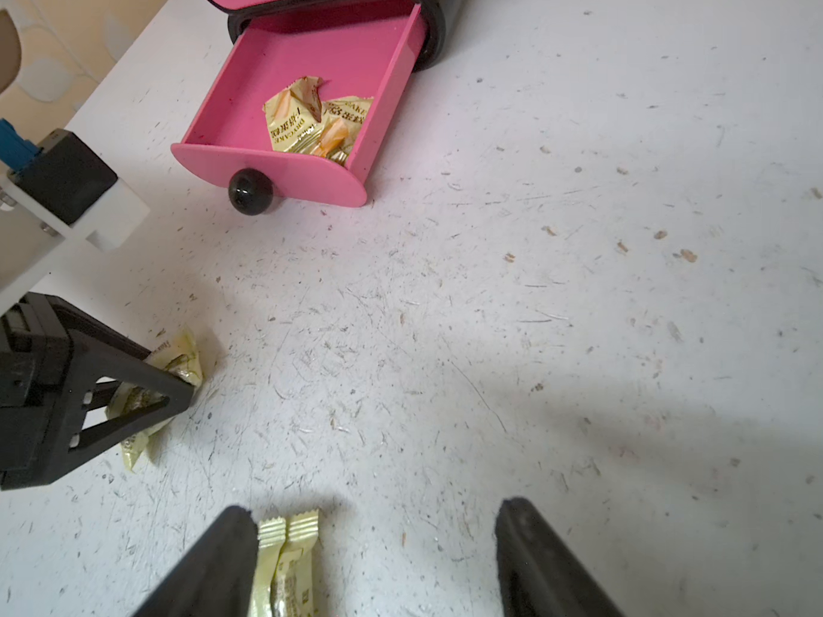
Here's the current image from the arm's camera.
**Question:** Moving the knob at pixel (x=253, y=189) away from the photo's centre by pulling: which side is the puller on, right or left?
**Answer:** Left

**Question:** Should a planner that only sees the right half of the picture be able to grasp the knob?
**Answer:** No

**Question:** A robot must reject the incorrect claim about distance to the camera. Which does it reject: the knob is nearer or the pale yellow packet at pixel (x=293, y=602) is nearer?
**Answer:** The knob is nearer

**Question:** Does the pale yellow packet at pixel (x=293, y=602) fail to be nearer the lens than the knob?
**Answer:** No

